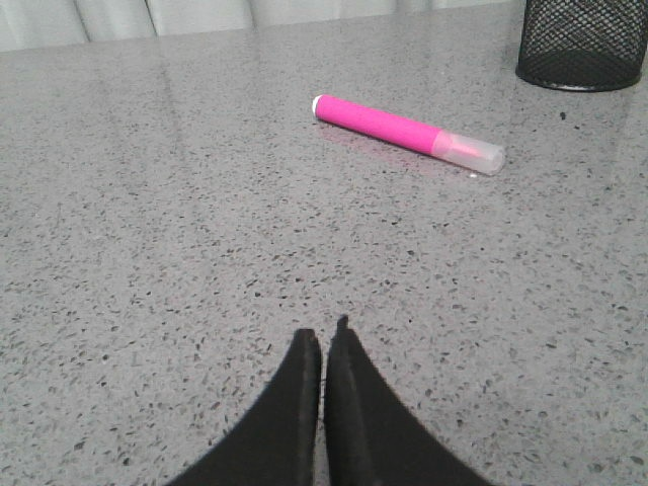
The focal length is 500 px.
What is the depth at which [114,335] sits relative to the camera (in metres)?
0.189

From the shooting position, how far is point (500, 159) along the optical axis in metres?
0.259

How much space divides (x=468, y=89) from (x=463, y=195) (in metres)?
0.138

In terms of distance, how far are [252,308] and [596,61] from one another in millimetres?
281

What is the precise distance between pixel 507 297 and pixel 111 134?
0.911ft

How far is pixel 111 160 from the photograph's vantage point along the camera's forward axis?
1.018 feet

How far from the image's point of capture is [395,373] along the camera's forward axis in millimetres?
165

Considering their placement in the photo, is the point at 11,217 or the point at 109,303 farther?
the point at 11,217

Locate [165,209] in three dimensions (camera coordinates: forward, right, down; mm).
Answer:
(259, -82, -7)

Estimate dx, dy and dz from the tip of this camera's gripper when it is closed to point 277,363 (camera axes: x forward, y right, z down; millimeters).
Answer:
(55, -16, 15)

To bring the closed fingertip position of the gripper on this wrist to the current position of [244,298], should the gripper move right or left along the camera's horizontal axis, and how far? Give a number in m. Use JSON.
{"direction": "left", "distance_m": 0.032}

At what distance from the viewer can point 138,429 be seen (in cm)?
15.6

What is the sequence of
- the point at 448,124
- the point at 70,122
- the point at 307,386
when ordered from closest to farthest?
the point at 307,386
the point at 448,124
the point at 70,122

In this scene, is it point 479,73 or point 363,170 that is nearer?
point 363,170

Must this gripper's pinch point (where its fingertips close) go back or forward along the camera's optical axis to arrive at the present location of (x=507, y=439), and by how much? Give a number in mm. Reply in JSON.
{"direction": "forward", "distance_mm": 27}

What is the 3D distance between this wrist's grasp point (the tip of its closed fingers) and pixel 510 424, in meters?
0.068

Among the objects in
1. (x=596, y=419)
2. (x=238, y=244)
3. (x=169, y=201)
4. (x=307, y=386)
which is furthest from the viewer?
(x=169, y=201)

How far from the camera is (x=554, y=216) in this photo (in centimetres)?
22.5

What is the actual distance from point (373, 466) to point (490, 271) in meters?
0.148

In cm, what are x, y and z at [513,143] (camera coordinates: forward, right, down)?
(28.4, 10.7, -4.5)

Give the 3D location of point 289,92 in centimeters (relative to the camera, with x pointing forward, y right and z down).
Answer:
(38.0, -2.7, -9.9)

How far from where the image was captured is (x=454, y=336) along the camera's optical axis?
0.175 metres

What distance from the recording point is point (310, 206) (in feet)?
0.818

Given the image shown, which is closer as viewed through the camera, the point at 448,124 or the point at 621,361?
the point at 621,361

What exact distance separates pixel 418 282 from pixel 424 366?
40 mm

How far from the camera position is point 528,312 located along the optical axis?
0.181 metres

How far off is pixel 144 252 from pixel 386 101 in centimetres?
20.0
